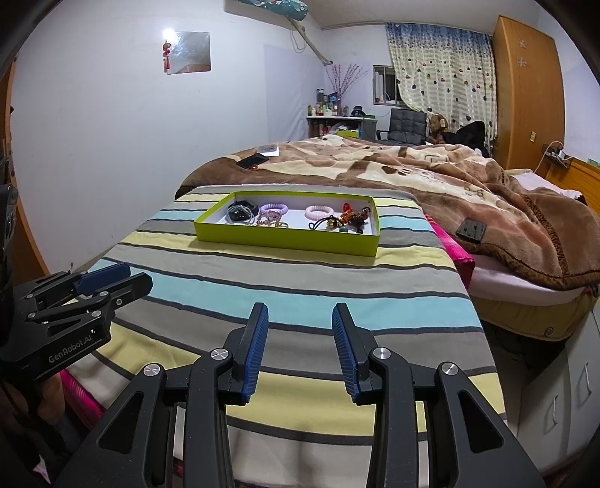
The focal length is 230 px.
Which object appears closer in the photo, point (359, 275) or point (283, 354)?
point (283, 354)

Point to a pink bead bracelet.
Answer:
[318,212]

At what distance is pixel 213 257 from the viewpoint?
31.1 cm

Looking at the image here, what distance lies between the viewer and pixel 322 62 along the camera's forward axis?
7.461 feet

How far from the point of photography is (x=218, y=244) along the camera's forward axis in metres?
0.341

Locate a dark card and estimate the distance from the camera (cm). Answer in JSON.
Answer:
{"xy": [470, 229], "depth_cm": 51.0}

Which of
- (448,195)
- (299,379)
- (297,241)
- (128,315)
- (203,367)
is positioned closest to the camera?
(203,367)

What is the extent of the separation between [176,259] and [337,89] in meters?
3.058

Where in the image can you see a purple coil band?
(275, 208)

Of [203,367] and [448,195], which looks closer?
[203,367]

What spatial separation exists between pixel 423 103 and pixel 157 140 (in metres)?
2.603

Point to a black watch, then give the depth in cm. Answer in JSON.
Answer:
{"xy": [240, 213], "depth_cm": 39.6}

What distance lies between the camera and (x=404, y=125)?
210.3cm

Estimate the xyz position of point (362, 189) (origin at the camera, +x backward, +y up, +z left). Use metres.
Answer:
(-0.513, 0.147, -0.150)

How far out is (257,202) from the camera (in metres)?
0.452

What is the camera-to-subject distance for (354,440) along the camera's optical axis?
11.6 cm

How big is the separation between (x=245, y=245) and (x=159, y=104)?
1.586m

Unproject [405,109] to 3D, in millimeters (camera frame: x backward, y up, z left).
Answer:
(-2067, 1631, -1221)

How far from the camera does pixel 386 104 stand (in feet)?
7.345

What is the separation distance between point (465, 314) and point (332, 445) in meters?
0.192

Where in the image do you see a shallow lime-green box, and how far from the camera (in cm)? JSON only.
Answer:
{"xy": [285, 240], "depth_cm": 31.5}

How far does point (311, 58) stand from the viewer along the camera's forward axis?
2.107m
